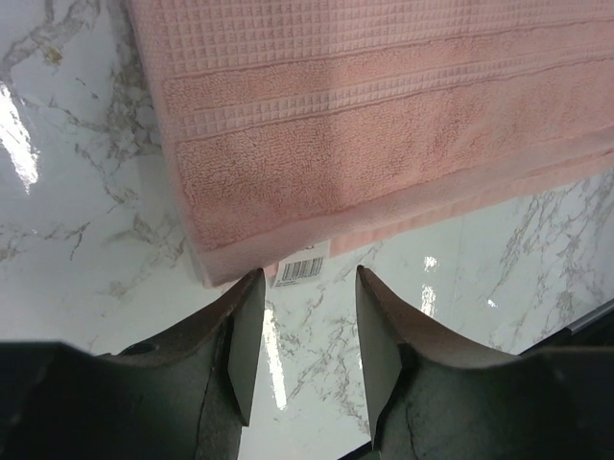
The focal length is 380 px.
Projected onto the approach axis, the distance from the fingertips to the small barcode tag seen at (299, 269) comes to 28 mm.
